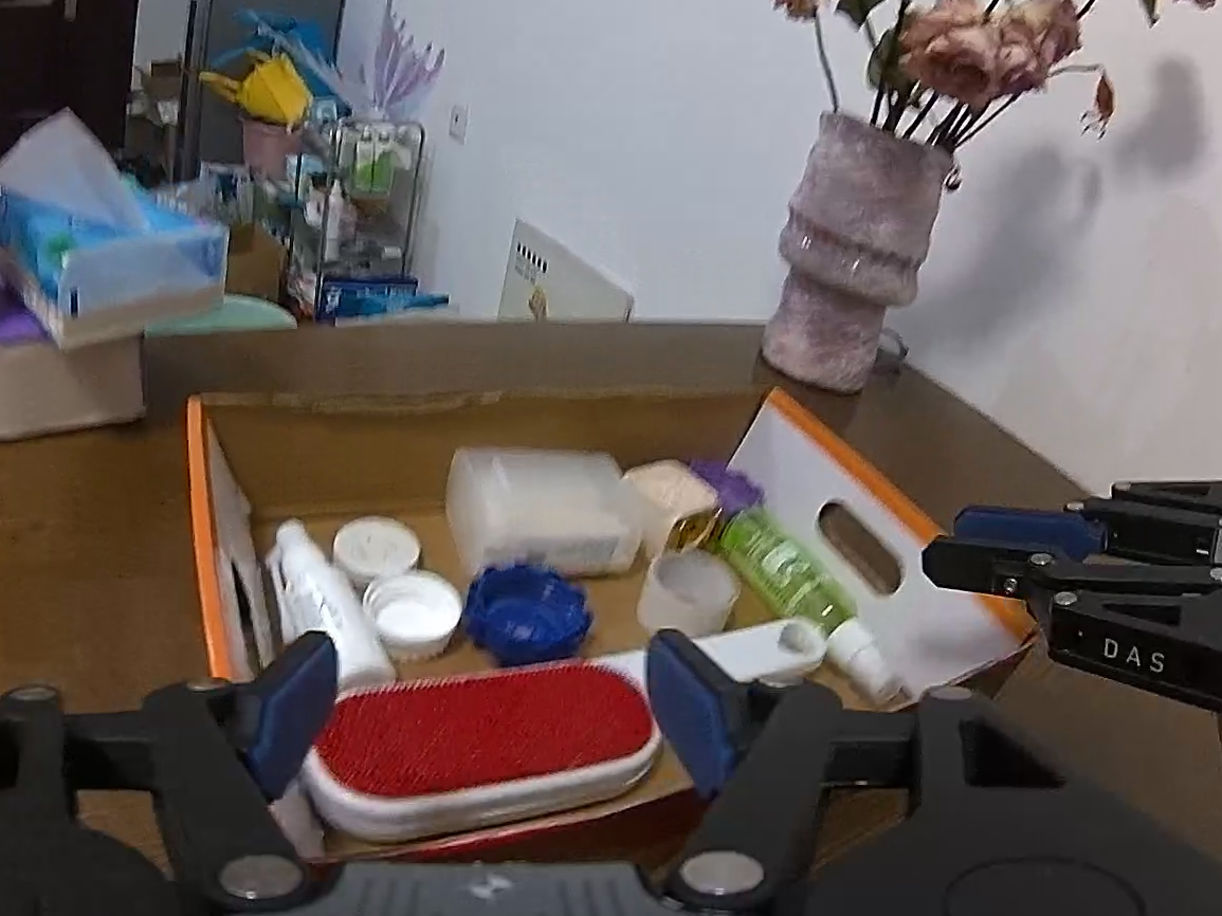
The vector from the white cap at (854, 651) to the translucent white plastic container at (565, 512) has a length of 15 cm.
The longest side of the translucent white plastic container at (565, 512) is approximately 9 cm.
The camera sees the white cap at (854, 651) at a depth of 33 cm.
